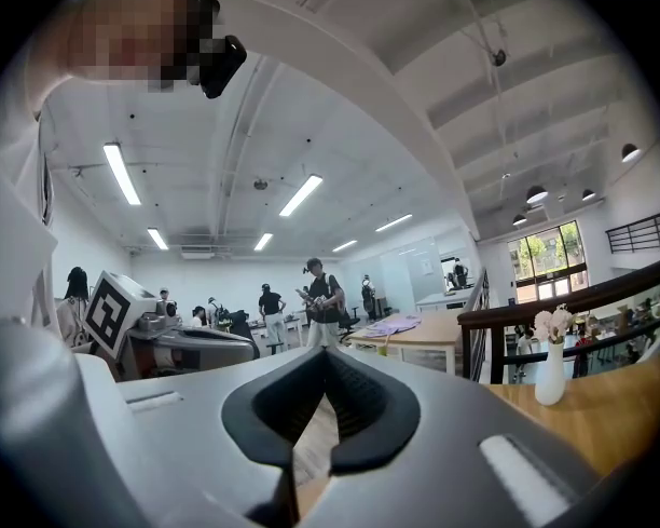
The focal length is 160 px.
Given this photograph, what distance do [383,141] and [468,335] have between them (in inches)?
126.83

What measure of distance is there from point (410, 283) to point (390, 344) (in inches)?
174.24

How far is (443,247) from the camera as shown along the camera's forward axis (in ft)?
15.327

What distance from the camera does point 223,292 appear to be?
14.818ft

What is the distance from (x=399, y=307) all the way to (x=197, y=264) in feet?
22.534

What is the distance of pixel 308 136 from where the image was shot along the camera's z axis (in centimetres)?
219.3

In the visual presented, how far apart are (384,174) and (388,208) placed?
193.9cm

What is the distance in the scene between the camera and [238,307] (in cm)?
465.4

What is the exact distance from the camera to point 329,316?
6.418ft

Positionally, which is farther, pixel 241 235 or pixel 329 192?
pixel 241 235

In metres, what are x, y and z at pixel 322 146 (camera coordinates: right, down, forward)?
(-0.111, -2.032, 2.442)

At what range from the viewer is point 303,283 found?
599.7 centimetres

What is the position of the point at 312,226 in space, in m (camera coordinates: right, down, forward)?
(-0.614, -1.309, 5.510)

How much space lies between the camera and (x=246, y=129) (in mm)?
1718

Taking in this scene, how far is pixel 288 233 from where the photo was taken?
5707mm

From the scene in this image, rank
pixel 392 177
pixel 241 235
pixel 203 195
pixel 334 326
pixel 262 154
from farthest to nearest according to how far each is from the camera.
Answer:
pixel 241 235 > pixel 392 177 > pixel 203 195 > pixel 262 154 > pixel 334 326

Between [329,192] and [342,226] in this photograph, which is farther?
[342,226]

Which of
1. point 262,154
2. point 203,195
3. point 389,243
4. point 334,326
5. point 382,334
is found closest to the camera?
point 382,334

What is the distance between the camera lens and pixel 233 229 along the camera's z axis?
449.6 cm

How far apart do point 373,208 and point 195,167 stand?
513.5 centimetres

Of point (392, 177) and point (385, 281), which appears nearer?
point (392, 177)

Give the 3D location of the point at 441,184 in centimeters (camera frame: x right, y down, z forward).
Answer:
(125.2, -89.0, 151.2)

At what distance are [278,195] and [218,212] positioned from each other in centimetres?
142.6
